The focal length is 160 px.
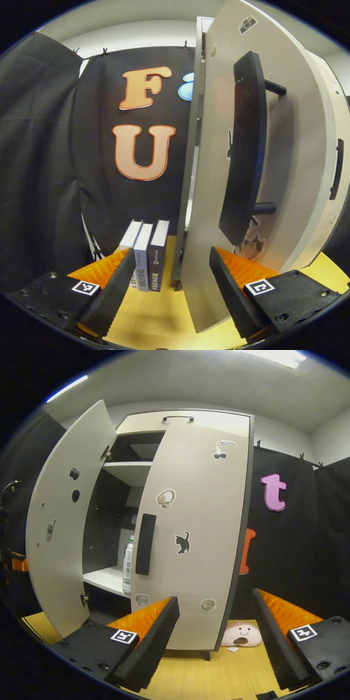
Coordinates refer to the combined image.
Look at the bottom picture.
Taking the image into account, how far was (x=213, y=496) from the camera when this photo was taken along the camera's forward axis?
1.344 ft

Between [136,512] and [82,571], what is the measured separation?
0.408 m

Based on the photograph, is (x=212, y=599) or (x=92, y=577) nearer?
(x=212, y=599)

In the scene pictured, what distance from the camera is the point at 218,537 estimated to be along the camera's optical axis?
0.395 m

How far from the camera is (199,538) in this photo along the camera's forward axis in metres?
0.401

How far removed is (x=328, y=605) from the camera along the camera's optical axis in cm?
46.6

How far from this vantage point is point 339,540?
550mm

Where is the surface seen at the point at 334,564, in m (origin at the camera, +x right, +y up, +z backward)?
(0.964, -0.286, -0.543)

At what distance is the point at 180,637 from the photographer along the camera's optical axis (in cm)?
38.0

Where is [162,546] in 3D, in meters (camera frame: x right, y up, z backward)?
(-0.034, -0.063, -0.411)

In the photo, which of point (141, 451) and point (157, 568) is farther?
point (141, 451)

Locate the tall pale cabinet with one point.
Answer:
(191, 422)

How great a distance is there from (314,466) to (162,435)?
1259 millimetres

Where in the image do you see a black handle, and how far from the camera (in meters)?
[146,544], 0.377 meters

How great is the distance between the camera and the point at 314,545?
0.724 m

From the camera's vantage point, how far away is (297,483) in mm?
830

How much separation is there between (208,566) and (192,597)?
11.3cm

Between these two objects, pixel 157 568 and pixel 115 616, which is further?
pixel 115 616

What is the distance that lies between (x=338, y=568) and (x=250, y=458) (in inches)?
36.64

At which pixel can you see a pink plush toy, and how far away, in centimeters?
(242, 634), 49.4 centimeters

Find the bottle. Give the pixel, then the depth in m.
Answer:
(126, 564), 0.440 m
